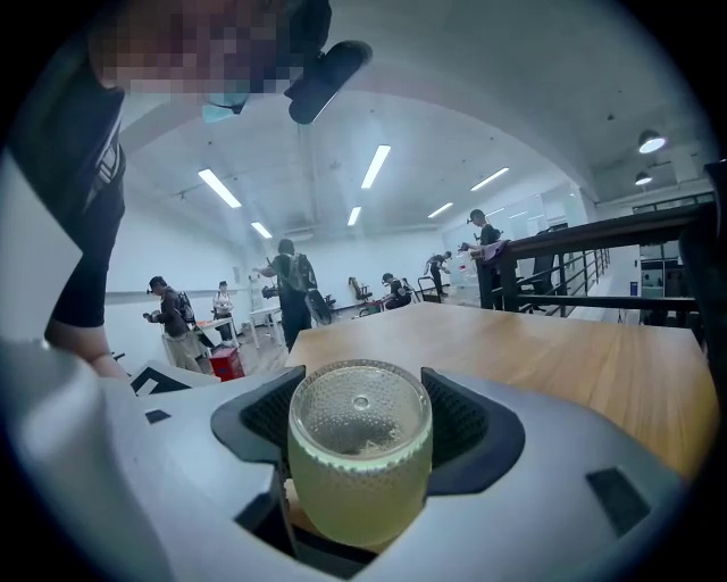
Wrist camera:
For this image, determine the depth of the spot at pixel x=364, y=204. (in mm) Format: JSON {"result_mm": 4938}
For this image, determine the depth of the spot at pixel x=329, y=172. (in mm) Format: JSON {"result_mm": 3312}
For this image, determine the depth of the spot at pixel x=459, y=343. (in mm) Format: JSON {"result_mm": 455}
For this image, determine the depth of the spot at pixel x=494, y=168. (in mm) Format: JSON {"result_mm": 3572}
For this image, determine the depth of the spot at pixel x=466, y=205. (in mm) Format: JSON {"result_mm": 5020}
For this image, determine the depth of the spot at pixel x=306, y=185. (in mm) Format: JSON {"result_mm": 3541}
